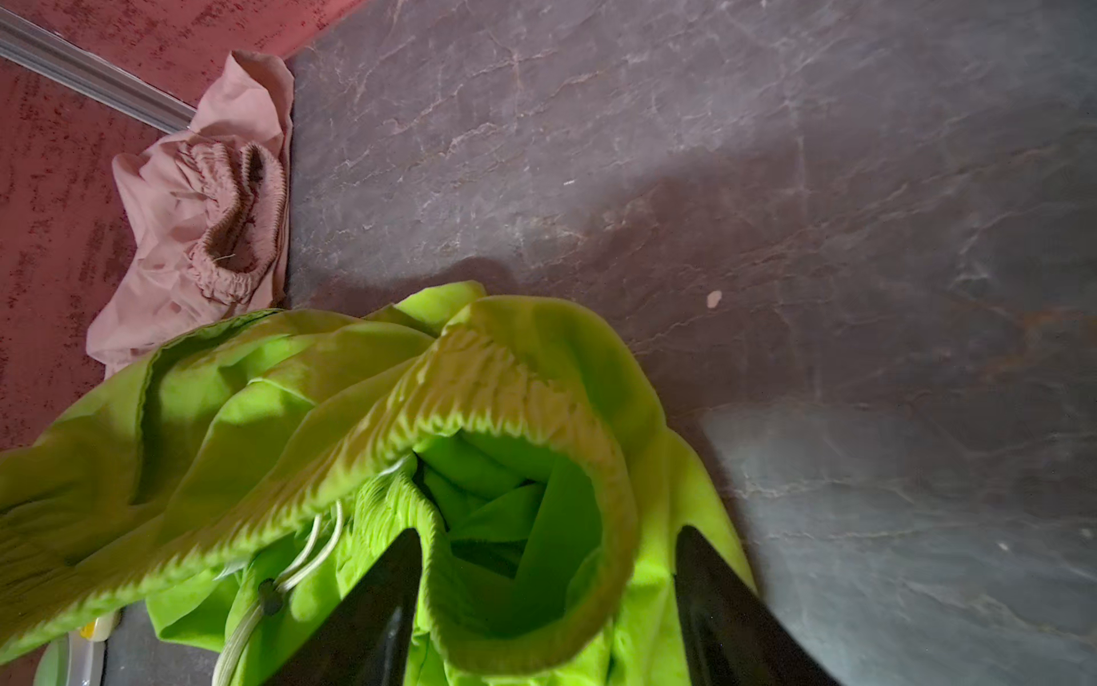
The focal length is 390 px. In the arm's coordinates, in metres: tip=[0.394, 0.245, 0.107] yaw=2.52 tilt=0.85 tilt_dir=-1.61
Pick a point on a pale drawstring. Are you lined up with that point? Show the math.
Pale drawstring: pixel (241, 632)
Spot straight below the gripper: (647, 494)
Gap right in the picture: about -0.186 m
Gap up in the picture: about -0.066 m
Picture right, in the arm's axes = (cos(yaw), sin(yaw)) = (cos(2.52), sin(2.52)) = (-0.813, 0.582)
Picture up, in the arm's axes = (-sin(yaw), cos(yaw)) = (-0.582, -0.813)
Move = gap right * picture right + gap up * picture up = -0.186 * (-0.813, 0.582) + (-0.066) * (-0.582, -0.813) = (0.190, -0.055) m
Target = tip + move = (0.394, 0.245) + (0.190, -0.055) = (0.584, 0.190) m
Distance to move = sqrt(0.190^2 + (-0.055)^2) = 0.198 m
Lined up (within 0.02 m)? 0.198 >= 0.02, so no
